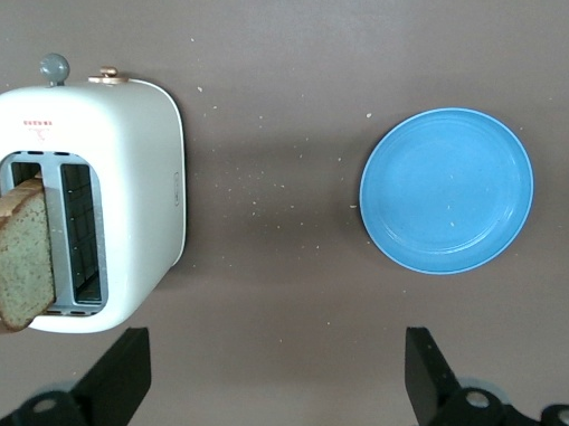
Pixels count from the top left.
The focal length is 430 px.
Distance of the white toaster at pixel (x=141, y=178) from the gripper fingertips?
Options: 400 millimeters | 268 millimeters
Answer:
268 millimeters
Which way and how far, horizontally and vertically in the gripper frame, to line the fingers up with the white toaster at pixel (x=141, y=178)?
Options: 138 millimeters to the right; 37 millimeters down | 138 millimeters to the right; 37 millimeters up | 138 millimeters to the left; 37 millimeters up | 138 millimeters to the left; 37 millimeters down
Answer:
138 millimeters to the left; 37 millimeters up
